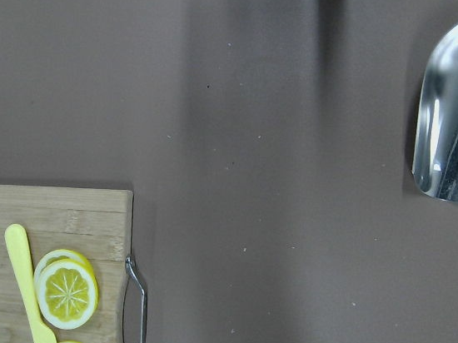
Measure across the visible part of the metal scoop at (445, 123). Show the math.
Actual size ≈ 12.9 cm
Opposite edges: (445, 35), (445, 200)
Apparent size = 200 - 35 = 165 px
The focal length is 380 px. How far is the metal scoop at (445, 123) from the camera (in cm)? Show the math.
Depth = focal length · actual size / apparent size = 380 · 12.9 / 165 = 29.7 cm
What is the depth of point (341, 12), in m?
0.344
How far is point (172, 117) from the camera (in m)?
0.367
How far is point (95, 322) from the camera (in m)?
0.352
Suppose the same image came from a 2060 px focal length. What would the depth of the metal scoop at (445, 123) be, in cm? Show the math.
Depth = focal length · actual size / apparent size = 2060 · 12.9 / 165 = 161.1 cm
